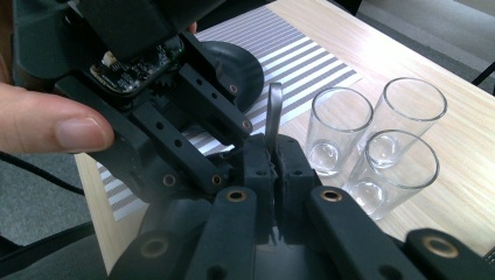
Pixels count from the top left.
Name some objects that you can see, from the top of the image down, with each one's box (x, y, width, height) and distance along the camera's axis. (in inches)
- striped placemat: [98, 7, 263, 213], 19.1 in
- clear drinking glass: [357, 77, 90, 76], 12.0 in
- clear drinking glass: [305, 88, 69, 88], 12.7 in
- clear drinking glass: [343, 130, 96, 89], 8.8 in

